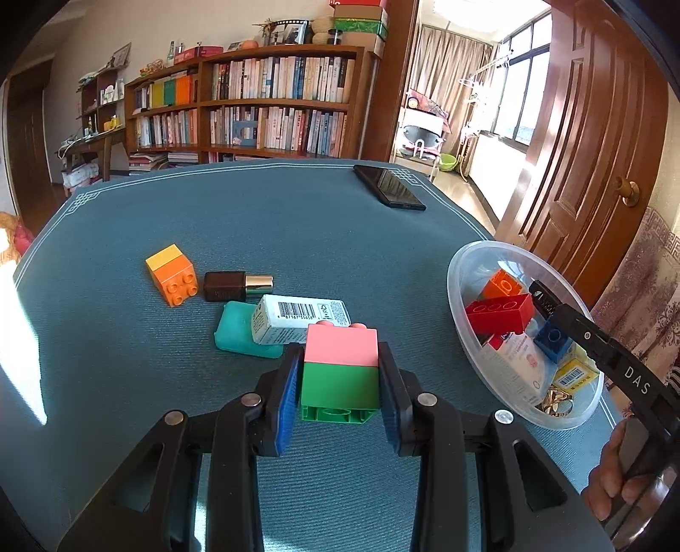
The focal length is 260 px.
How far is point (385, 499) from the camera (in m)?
0.114
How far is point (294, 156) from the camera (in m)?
1.056
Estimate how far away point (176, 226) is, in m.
0.270
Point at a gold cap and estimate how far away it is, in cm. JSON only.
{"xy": [259, 284], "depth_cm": 20.2}
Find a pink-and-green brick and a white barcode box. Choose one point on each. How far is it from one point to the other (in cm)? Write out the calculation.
Pink-and-green brick: at (340, 365), depth ≈ 10.1 cm
White barcode box: at (298, 319), depth ≈ 16.0 cm
Offset across the image ≈ 2.7 cm
Depth offset = 16.0 − 10.1 = 5.9 cm
Distance = √(offset across the image² + depth offset²) = √(2.7² + 5.9²) = 6.5 cm
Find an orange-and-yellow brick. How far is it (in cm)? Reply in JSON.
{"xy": [172, 274], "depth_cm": 17.5}
